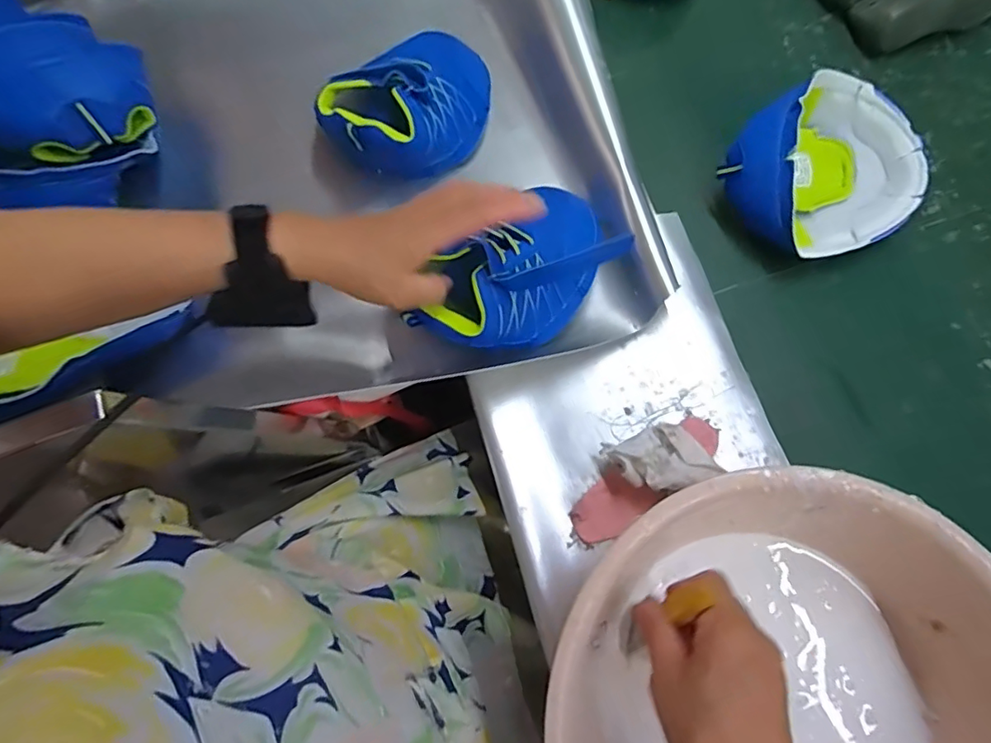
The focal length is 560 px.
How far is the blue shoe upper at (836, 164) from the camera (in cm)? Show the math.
Opposite edges: (745, 230), (906, 116)
Physical size ≈ 20.0 cm
Size in the image = sqrt((906 - 745)^2 + (230 - 116)^2) = 197 px
Distance from the camera = focal length * physical size / size in the image = 560 * 20.0 / 197 = 56.9 cm
